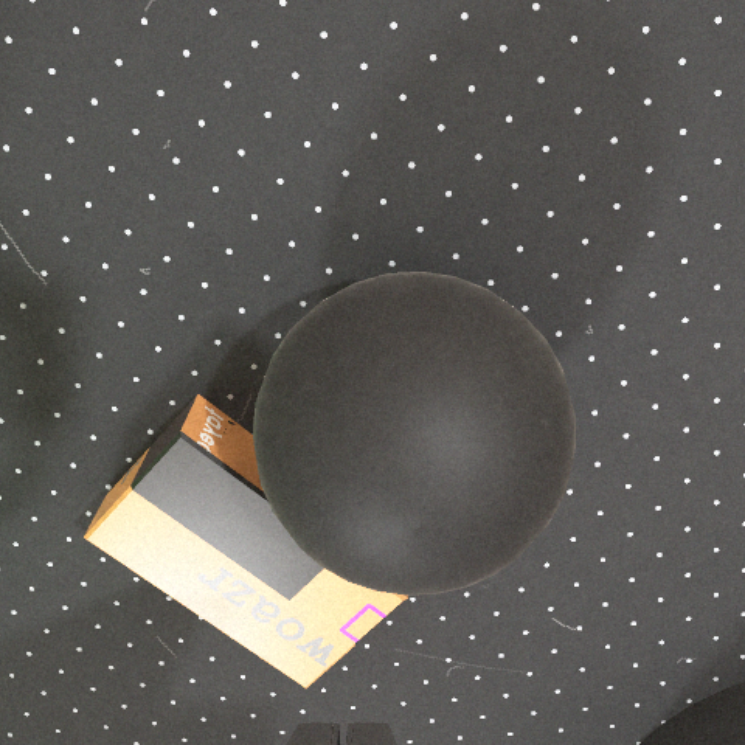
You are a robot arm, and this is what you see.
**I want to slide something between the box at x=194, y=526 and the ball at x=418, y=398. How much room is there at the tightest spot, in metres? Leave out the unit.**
0.009

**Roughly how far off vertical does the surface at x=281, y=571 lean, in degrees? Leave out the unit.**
90

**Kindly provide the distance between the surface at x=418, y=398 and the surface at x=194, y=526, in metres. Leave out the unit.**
0.075

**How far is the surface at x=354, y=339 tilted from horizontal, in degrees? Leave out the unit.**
63

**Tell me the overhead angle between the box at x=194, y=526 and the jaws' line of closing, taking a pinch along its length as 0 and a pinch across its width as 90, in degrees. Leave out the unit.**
42

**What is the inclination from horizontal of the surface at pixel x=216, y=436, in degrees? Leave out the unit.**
90

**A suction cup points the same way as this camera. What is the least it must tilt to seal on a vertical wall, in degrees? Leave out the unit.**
64

